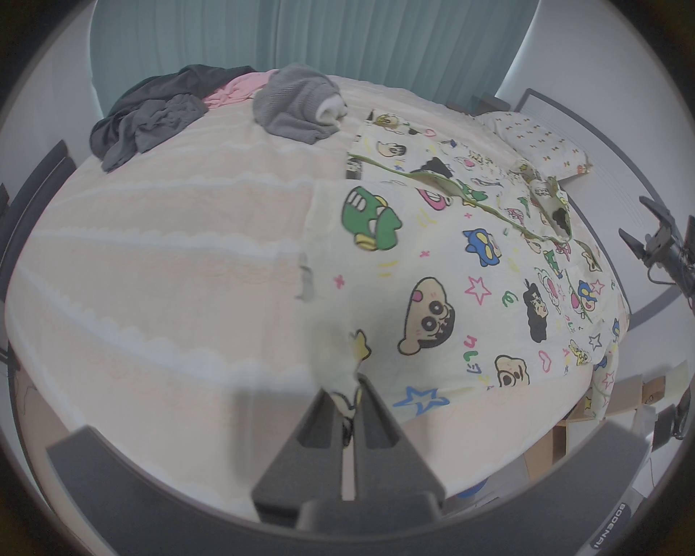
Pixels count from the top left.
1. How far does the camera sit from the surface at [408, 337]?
9.9 cm
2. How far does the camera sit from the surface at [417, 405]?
8.6 cm
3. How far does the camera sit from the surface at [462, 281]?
12.7 cm
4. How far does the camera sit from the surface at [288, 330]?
9.4 cm
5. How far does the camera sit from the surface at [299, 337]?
9.3 cm
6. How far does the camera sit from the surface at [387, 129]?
24.9 cm
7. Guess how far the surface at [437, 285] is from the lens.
11.6 cm
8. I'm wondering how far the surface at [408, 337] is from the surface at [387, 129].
31.2 cm
